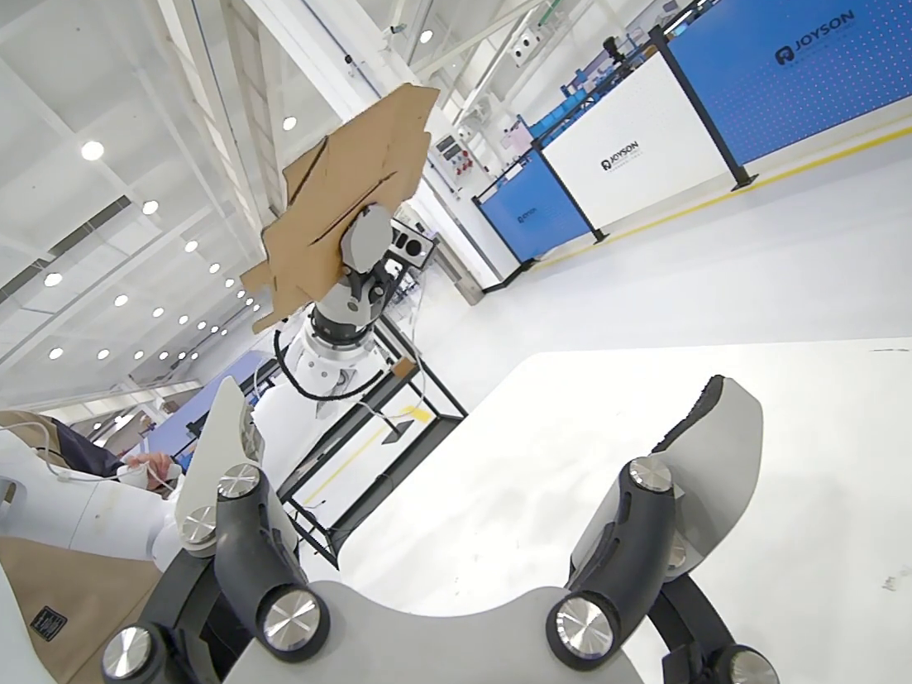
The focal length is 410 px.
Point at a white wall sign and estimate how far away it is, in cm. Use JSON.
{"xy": [641, 147], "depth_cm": 267.9}
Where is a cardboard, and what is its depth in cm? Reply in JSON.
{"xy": [372, 160], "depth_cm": 26.6}
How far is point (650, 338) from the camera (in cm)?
188.4
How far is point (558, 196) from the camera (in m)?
3.34
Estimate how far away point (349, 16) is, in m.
2.84
